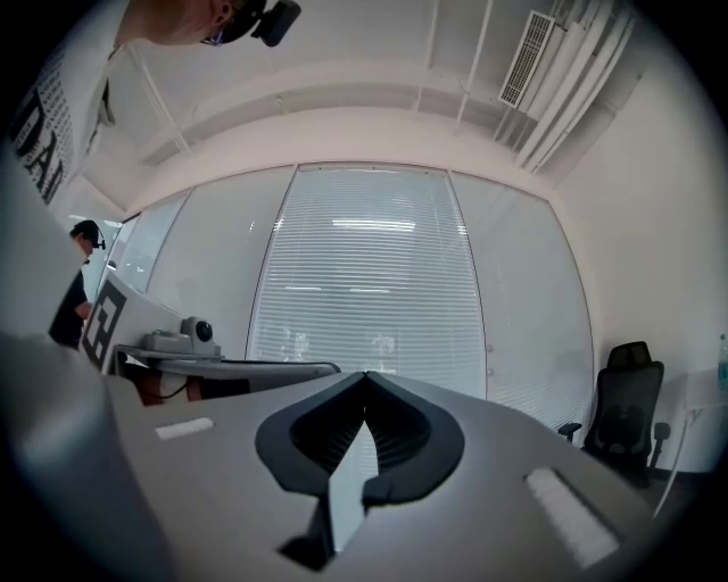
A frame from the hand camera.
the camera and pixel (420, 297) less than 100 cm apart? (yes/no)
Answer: yes
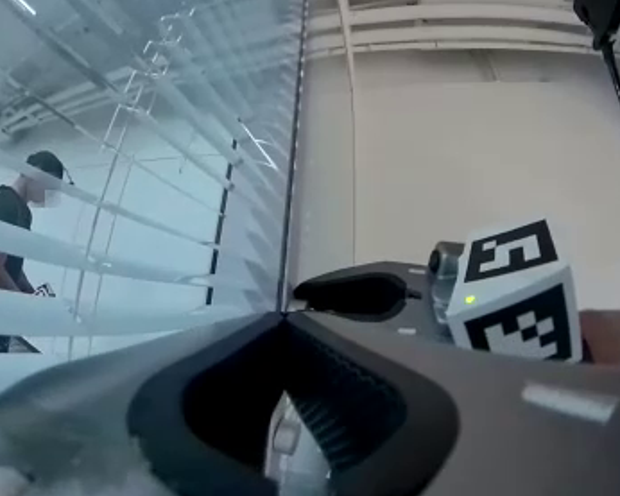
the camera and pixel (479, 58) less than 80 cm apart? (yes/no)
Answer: no
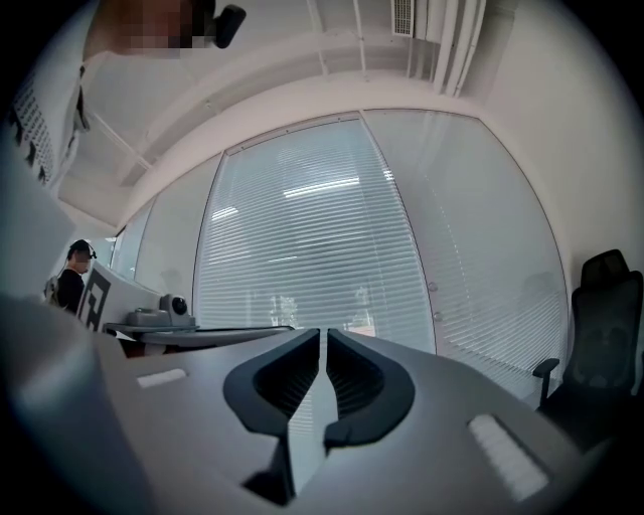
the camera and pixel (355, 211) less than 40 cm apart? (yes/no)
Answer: no
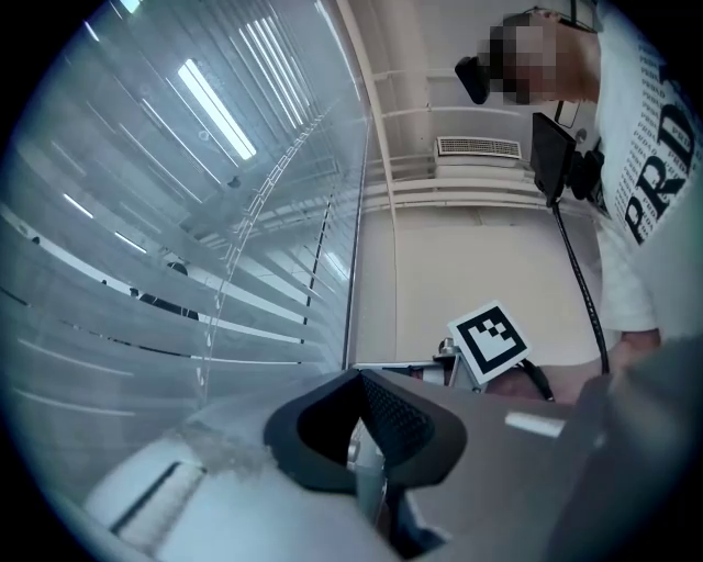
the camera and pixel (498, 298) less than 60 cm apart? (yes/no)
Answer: no
